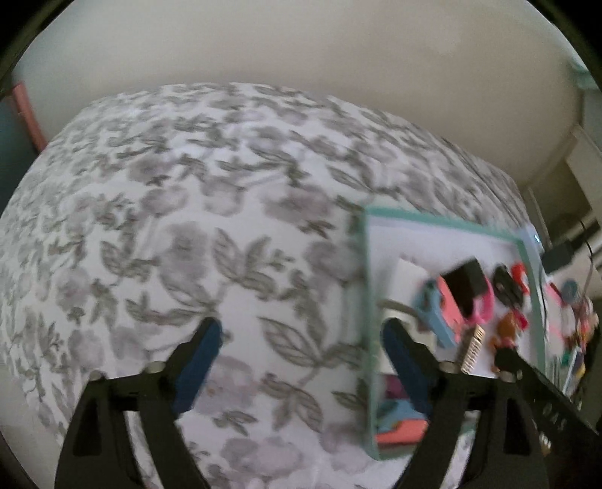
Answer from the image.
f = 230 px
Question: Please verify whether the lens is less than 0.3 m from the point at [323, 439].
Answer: yes

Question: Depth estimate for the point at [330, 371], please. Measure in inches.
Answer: The depth is 6.9 in.

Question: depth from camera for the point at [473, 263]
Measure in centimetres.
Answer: It's roughly 17.1 cm from the lens.

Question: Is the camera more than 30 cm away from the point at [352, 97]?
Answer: yes

